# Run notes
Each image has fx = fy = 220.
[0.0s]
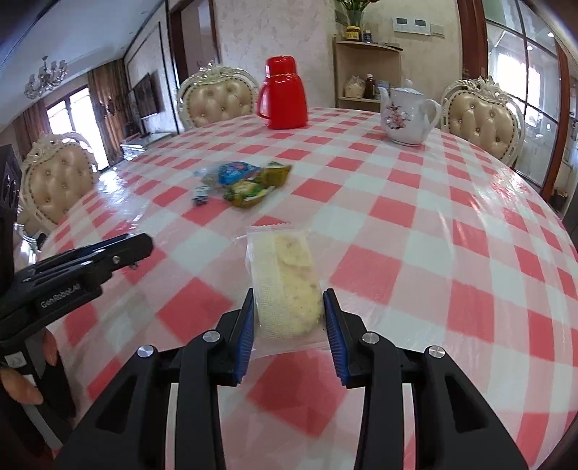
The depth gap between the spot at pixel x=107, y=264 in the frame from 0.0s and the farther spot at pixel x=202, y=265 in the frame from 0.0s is 4.2 in.
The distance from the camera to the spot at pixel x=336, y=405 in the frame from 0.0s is 4.3 in.
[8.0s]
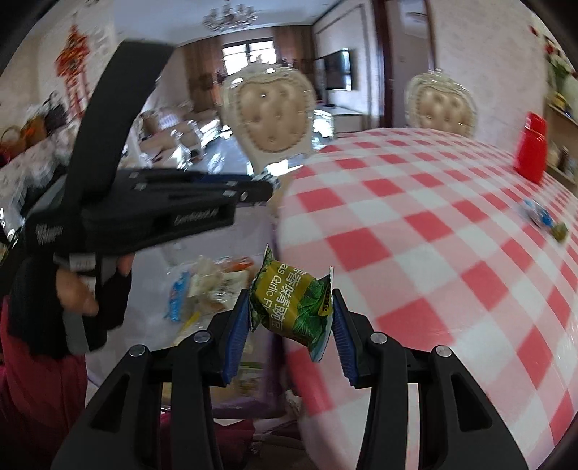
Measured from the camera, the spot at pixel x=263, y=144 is 39.6 in away.
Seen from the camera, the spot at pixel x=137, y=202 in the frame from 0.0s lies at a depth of 13.6 in.
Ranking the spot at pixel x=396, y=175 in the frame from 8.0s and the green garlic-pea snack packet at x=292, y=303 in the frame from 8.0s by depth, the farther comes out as the spot at pixel x=396, y=175 in the frame from 8.0s.
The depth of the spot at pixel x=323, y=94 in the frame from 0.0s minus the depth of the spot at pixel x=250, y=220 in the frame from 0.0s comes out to 33.1 in.
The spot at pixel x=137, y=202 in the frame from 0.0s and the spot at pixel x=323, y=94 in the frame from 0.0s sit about 47.5 in from each other.
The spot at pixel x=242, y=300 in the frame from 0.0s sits 7.1 in from the camera.
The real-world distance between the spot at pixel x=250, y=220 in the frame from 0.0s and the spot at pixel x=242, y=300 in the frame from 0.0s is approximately 4.5 in.
